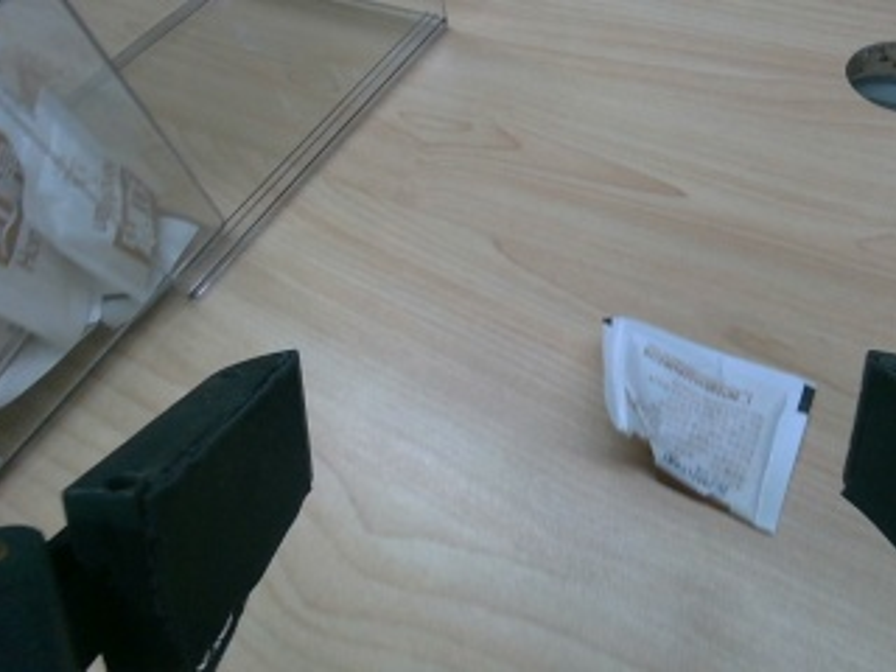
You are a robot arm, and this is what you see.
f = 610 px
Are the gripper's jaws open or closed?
Open, set wide apart
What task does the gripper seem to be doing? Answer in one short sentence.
It seems to be reaching to pick up a small white packet from the table.
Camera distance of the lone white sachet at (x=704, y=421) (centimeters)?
17.7 centimeters
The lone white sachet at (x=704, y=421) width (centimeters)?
5.9 centimeters
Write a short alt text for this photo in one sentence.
Dark gripper jaws over a wood-grain table with a small printed packet and a clear container holding more packets.
